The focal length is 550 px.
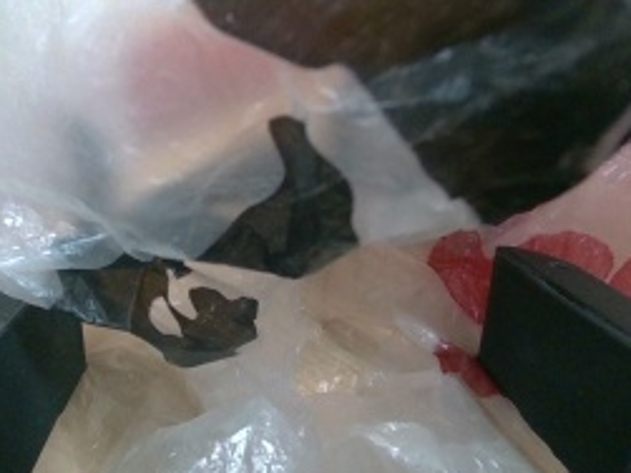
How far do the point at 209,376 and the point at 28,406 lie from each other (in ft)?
0.09

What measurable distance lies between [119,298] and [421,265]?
0.05m

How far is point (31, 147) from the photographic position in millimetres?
61

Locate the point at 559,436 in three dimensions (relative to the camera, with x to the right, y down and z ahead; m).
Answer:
(0.035, 0.030, 0.085)

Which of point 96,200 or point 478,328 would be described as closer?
point 96,200

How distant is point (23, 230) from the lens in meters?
0.07

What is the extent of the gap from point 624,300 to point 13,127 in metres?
0.09

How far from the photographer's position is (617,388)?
76mm

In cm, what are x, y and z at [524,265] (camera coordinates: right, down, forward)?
(3.3, 0.5, 9.2)

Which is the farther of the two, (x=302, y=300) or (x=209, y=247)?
(x=302, y=300)

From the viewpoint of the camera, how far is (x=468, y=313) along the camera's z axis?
0.333ft

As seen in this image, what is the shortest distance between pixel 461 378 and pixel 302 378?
0.03 m

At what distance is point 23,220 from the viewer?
0.213 feet

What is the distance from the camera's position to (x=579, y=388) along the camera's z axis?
0.08m

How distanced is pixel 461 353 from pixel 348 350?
0.02 metres

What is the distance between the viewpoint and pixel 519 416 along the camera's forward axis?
0.10 m

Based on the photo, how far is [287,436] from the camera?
0.275 feet

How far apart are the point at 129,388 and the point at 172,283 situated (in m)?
0.03

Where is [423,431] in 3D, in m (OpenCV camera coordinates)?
(0.017, 0.031, 0.090)

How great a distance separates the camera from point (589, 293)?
0.09 meters

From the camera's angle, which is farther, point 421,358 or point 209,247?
point 421,358
